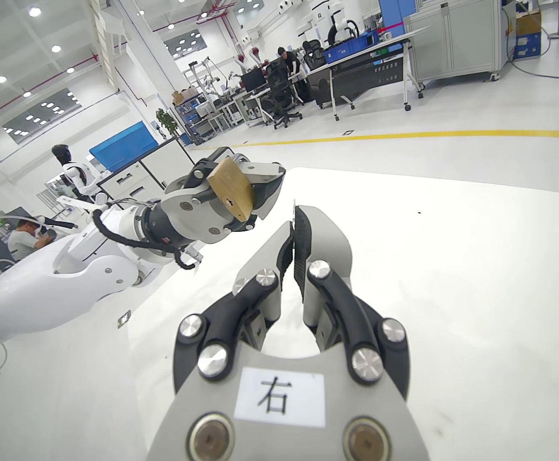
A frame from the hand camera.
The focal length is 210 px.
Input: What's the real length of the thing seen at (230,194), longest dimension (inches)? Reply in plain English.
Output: Probably 1.9 inches.
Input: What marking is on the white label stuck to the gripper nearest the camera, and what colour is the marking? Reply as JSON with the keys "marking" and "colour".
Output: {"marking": "右", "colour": "black"}
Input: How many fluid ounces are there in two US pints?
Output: 32 US fluid ounces
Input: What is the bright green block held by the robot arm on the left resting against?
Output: The block held by that arm isn't bright green; it's a tan, wood-like colour.
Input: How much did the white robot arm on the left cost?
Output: The photo doesn't show what the robot arm cost, so I can't tell.
